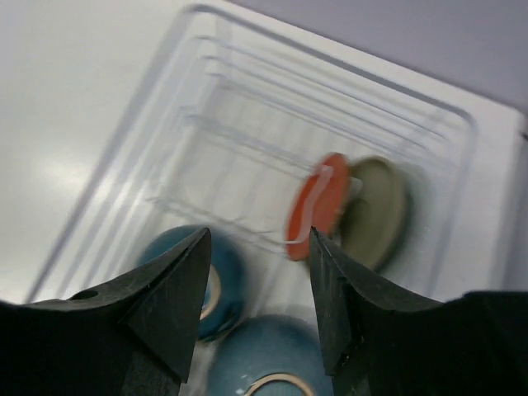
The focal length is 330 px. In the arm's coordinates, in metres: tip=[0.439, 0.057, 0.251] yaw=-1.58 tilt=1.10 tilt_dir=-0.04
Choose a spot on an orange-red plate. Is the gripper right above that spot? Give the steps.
Orange-red plate: at (328, 204)
Spot straight below the gripper: (255, 256)
Offset right in the image ≈ 0.069 m
Offset up in the image ≈ 0.047 m
Image right, in the arm's axes = (cos(yaw), sin(yaw)) = (cos(-1.58), sin(-1.58)) = (-0.009, -1.000)
Image up, in the arm's axes = (-sin(yaw), cos(yaw)) = (1.000, -0.009)
Move = offset right × image right + offset up × image up = 0.069 × (-0.009, -1.000) + 0.047 × (1.000, -0.009) = (0.046, -0.069) m
Goal = tip + move = (0.439, 0.057) + (0.046, -0.069) = (0.485, -0.012) m
Distance to move = √(0.046² + (-0.069)²) = 0.083 m
Lined up (within 0.02 m)? 0.083 ≥ 0.02, so no
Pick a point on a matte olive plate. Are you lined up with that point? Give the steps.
Matte olive plate: at (373, 220)
Spot straight below the gripper: (255, 256)
Offset right in the image ≈ 0.106 m
Offset up in the image ≈ 0.029 m
Image right, in the arm's axes = (cos(yaw), sin(yaw)) = (cos(-1.58), sin(-1.58)) = (-0.009, -1.000)
Image up, in the arm's axes = (-sin(yaw), cos(yaw)) = (1.000, -0.009)
Move = offset right × image right + offset up × image up = 0.106 × (-0.009, -1.000) + 0.029 × (1.000, -0.009) = (0.028, -0.106) m
Goal = tip + move = (0.439, 0.057) + (0.028, -0.106) = (0.467, -0.049) m
Distance to move = √(0.028² + (-0.106)²) = 0.110 m
Lined up (within 0.02 m)? 0.110 ≥ 0.02, so no
